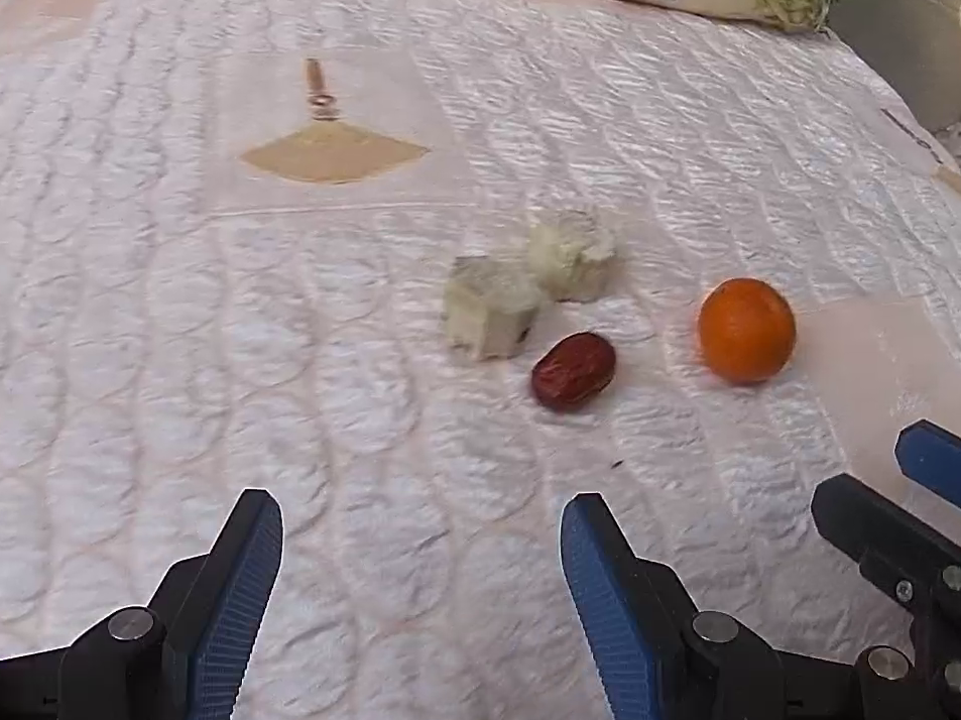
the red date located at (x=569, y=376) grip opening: 0.02 m
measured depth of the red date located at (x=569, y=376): 0.17 m
